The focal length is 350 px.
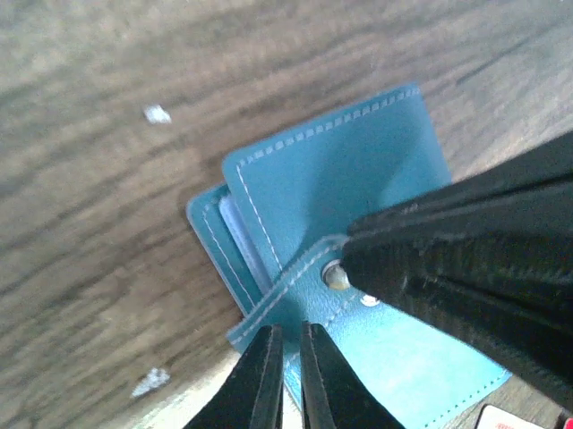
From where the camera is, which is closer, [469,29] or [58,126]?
[58,126]

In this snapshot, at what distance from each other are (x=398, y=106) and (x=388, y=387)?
86 millimetres

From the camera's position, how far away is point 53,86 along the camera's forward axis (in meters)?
0.088

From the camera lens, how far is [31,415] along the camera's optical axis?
0.288ft

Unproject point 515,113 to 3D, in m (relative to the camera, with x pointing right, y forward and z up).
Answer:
(0.099, 0.153, 0.046)

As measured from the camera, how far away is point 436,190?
0.263 ft

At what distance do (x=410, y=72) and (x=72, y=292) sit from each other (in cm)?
13.2

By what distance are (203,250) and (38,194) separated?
1.73 inches

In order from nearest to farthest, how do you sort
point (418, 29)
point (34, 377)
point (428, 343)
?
point (34, 377) < point (428, 343) < point (418, 29)

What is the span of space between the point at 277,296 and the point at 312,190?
31 millimetres

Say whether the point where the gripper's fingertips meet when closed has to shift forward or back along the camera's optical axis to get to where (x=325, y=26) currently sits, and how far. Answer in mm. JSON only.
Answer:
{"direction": "forward", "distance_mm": 22}

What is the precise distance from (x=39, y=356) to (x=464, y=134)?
16.0 cm

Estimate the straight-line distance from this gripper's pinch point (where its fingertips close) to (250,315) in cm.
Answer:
1.4

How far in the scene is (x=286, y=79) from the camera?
112mm

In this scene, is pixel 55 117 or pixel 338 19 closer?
pixel 55 117

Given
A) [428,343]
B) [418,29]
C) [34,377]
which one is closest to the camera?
[34,377]

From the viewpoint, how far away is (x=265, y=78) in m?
0.110

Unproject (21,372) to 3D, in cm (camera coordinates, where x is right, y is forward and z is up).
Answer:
(-6.7, 8.7, -3.9)

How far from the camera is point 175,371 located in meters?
0.101

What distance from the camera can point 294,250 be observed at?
0.319 feet

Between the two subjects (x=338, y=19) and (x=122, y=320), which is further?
(x=338, y=19)

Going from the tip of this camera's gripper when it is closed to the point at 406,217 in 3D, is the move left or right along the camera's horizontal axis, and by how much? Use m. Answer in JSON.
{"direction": "right", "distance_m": 0.026}

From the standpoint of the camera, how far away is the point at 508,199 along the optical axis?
0.210ft

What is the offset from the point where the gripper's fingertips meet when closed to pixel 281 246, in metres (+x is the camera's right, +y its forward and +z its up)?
(-0.003, 0.001, 0.027)

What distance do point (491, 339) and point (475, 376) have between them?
5.3 cm

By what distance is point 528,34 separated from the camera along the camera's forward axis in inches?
6.12

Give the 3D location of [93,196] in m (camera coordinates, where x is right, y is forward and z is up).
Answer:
(-0.052, 0.092, 0.006)
